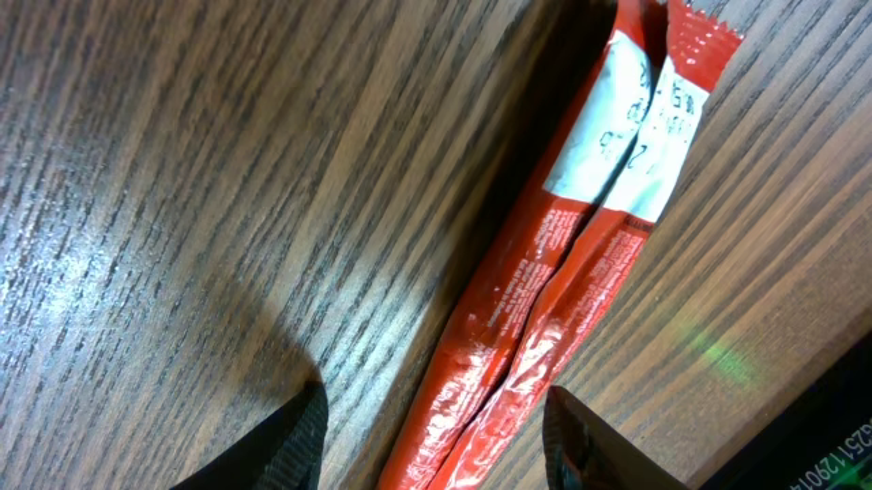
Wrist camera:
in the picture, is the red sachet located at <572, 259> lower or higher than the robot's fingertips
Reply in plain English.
The red sachet located at <572, 259> is higher in the picture.
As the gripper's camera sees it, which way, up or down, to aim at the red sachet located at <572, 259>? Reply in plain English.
Up from the camera's view.
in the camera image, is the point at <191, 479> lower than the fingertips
Yes.
